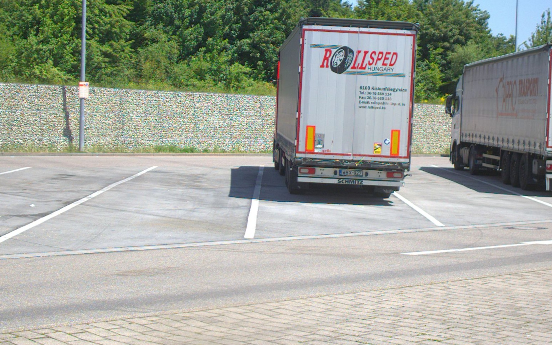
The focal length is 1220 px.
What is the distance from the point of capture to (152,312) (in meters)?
10.5

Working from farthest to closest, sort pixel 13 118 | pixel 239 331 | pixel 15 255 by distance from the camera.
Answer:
pixel 13 118
pixel 15 255
pixel 239 331

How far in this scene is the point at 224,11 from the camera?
189ft

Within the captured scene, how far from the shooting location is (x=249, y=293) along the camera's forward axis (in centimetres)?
1195

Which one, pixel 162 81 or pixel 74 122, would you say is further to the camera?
pixel 162 81

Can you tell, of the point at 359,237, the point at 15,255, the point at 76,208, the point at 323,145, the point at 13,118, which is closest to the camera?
the point at 15,255

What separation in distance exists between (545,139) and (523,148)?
2.76 m

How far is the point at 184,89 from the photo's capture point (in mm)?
54414

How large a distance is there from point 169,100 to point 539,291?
135 ft

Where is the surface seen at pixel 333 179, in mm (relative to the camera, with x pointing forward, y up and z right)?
(26856, -162, 1256)

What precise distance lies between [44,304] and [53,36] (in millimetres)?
40462

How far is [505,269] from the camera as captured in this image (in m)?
14.5

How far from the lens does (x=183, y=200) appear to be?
25.6m

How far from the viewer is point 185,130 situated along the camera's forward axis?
52.3 meters

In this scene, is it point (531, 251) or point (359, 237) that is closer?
point (531, 251)

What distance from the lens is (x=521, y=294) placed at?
11.2 metres

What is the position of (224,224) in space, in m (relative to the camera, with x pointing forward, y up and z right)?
(21.13, -0.89, -0.88)

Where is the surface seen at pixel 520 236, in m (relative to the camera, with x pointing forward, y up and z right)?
(20.19, -1.04, 4.03)

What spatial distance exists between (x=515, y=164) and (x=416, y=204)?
11.4 m

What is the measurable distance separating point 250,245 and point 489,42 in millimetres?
57012

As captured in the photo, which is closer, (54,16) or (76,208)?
(76,208)

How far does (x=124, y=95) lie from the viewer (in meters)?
50.2

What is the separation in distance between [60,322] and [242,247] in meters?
7.83
